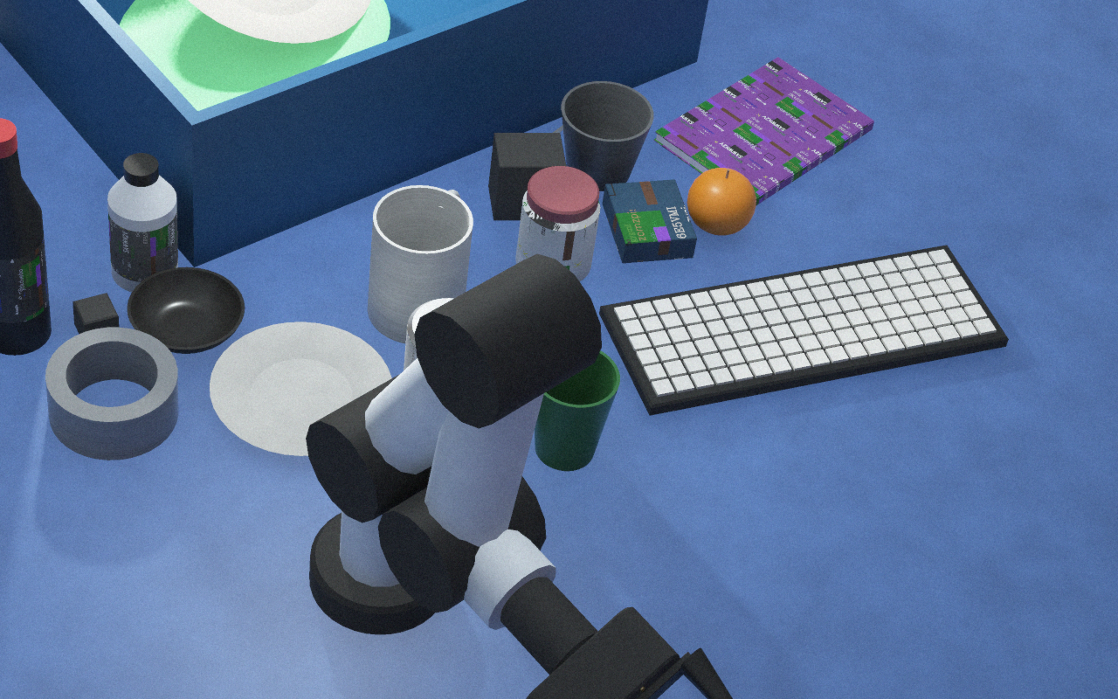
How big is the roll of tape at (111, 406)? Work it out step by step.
True size ≈ 11.8 cm
Edges: (111, 328), (111, 460)
Size in the image = 460 - 328 = 132 px
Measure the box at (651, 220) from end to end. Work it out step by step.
True size ≈ 7.5 cm
Edges: (609, 224), (688, 218)
Size in the image = √((688 - 609)² + (224 - 218)²) = 79 px
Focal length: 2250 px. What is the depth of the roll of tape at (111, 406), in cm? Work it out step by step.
Depth = focal length × true size / size in the image = 2250 × 11.8 / 132 = 201.1 cm
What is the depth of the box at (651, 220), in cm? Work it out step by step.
Depth = focal length × true size / size in the image = 2250 × 7.5 / 79 = 213.6 cm
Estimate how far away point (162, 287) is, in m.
2.01
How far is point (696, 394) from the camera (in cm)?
199.2
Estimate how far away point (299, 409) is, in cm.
194.4
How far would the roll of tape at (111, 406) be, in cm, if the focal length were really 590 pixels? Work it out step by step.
Depth = focal length × true size / size in the image = 590 × 11.8 / 132 = 52.7 cm
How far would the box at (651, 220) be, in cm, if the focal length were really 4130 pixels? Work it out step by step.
Depth = focal length × true size / size in the image = 4130 × 7.5 / 79 = 392.1 cm
